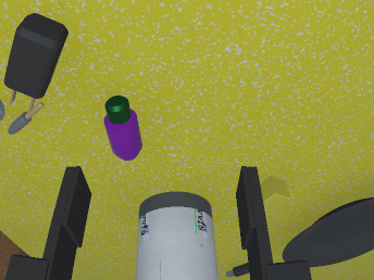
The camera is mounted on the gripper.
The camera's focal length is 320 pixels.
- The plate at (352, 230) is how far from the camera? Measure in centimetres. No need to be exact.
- 35 cm.
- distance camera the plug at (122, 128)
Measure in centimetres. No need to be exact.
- 18 cm.
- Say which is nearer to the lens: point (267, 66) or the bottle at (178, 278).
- Point (267, 66).
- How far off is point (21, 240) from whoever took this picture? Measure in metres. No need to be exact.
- 0.34 m.
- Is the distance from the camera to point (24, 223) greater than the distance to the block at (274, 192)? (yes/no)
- Yes.
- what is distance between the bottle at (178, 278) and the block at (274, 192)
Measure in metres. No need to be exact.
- 0.10 m.
